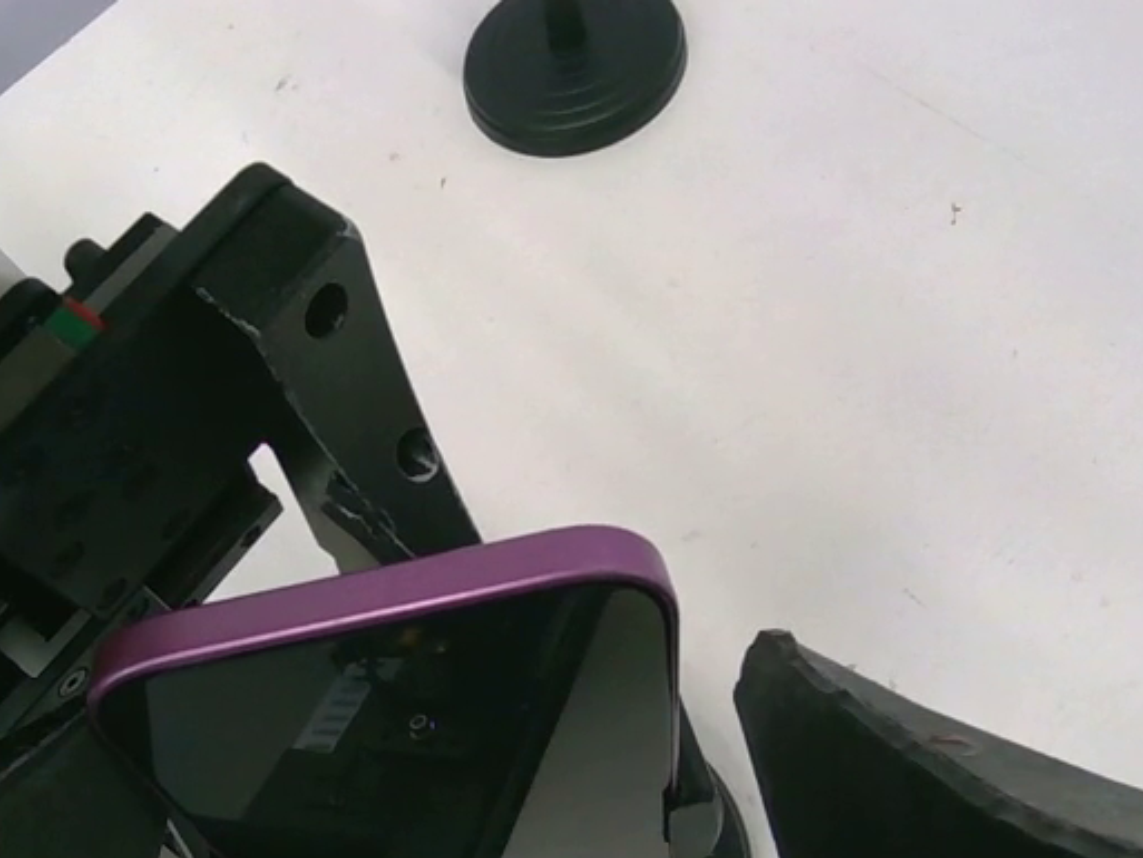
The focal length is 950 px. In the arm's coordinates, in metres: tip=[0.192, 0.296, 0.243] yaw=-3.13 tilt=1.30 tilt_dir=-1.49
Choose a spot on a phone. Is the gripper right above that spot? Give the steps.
Phone: at (397, 725)
Where the gripper would land: (605, 809)
Offset right in the image ~ 0.001 m
Offset up in the image ~ -0.018 m (measured parallel to the ground, though from here the point appears above the landing spot)
Image right, in the arm's axes = (cos(yaw), sin(yaw)) = (cos(-3.13), sin(-3.13)) = (-1.000, -0.012)
Image up, in the arm's axes = (-sin(yaw), cos(yaw)) = (0.012, -1.000)
Move = offset right * image right + offset up * image up = 0.001 * (-1.000, -0.012) + (-0.018) * (0.012, -1.000) = (-0.001, 0.018) m
New position = tip + move = (0.192, 0.296) + (-0.001, 0.018) = (0.191, 0.314) m
Distance to move = sqrt((-0.001)**2 + 0.018**2) = 0.018 m
Lined up (within 0.02 m)? 0.018 < 0.02, so yes
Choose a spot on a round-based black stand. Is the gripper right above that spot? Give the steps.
Round-based black stand: at (573, 61)
Where the gripper would land: (605, 809)
Offset right in the image ~ 0.011 m (measured parallel to the ground, though from here the point appears left of the landing spot)
Offset up in the image ~ 0.359 m
Image right, in the arm's axes = (cos(yaw), sin(yaw)) = (cos(-3.13), sin(-3.13)) = (-1.000, -0.012)
Image up, in the arm's axes = (-sin(yaw), cos(yaw)) = (0.012, -1.000)
Move = offset right * image right + offset up * image up = 0.011 * (-1.000, -0.012) + 0.359 * (0.012, -1.000) = (-0.007, -0.359) m
New position = tip + move = (0.192, 0.296) + (-0.007, -0.359) = (0.185, -0.063) m
Distance to move = sqrt((-0.007)**2 + (-0.359)**2) = 0.359 m
Lined up (within 0.02 m)? 0.359 >= 0.02, so no
